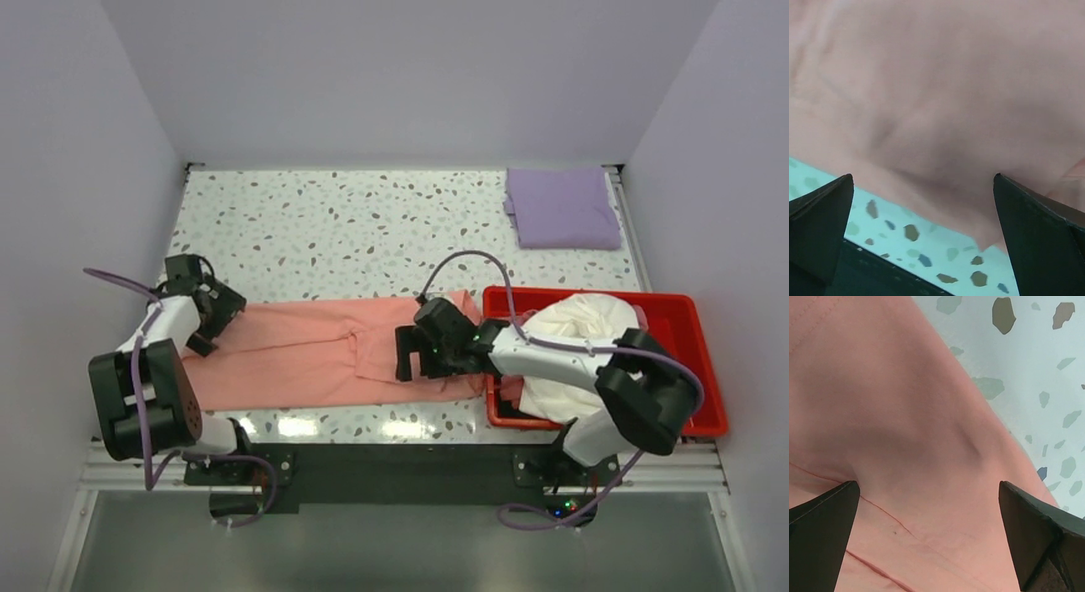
**what is distance of the pink cloth at 957,92 to the camera
(Unit: cm)**
15.0cm

**Should the end effector go left or right so it's aligned with the pink cloth at 957,92?**
right

